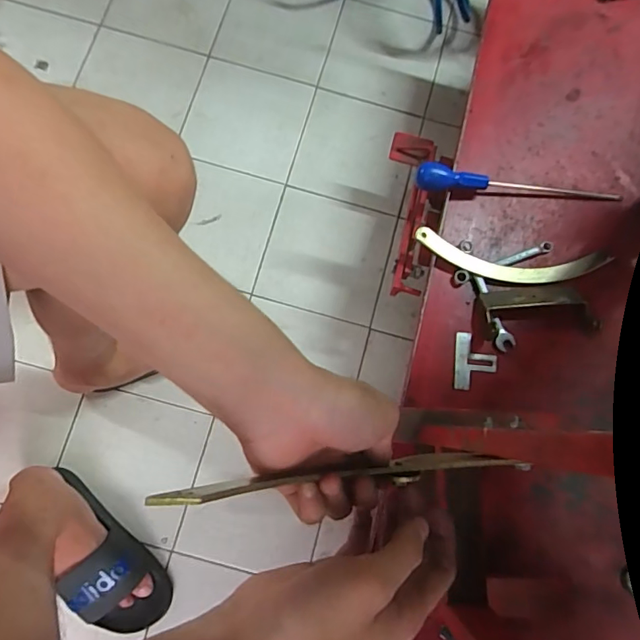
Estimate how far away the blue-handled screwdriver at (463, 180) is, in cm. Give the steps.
Edge pixels: (416, 184), (620, 196)
Actual size across the view ≈ 26.5 cm
Size in the image = √((620 − 416)² + (196 − 184)²) = 204 px
Focal length ≈ 480 px
Distance = focal length × actual size ÷ size in the image = 480 × 26.5 ÷ 204 = 62.4 cm
